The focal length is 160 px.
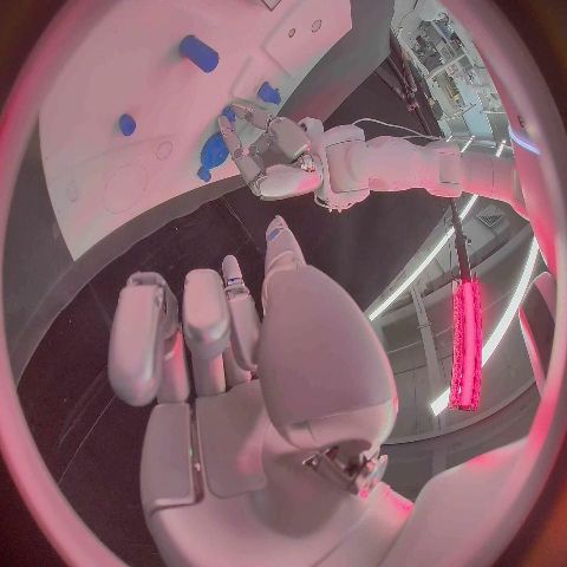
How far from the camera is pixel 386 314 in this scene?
2661mm

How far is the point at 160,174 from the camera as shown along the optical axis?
17.4 centimetres

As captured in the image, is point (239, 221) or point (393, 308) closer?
point (239, 221)

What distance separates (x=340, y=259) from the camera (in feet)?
3.403

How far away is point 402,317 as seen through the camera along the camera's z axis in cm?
240.7

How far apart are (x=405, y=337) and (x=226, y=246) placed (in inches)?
120.70

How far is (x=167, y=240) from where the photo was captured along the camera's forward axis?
2.282 ft

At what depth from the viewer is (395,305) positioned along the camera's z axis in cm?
257.5

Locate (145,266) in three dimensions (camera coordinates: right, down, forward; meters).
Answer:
(-0.620, -0.061, 0.602)

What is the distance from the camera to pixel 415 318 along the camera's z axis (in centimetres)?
221.3

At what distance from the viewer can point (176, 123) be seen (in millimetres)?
135

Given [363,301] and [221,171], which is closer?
[221,171]

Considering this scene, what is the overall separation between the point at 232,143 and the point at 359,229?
959 mm

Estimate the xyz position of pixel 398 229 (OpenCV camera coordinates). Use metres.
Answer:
(0.819, -0.286, 0.876)

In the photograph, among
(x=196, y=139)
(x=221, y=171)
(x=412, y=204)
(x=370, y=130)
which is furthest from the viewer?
(x=412, y=204)

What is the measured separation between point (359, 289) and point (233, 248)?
0.932 metres

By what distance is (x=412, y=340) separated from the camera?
6.870 ft

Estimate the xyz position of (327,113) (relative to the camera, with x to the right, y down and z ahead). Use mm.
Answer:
(206, -554, 498)

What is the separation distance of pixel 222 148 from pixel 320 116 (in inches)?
19.20

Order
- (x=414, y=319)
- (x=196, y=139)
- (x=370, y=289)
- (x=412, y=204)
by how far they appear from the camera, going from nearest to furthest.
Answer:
1. (x=196, y=139)
2. (x=412, y=204)
3. (x=370, y=289)
4. (x=414, y=319)

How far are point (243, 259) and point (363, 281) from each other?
85.7cm

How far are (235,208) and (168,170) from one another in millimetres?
861

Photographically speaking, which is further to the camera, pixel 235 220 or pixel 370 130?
pixel 235 220
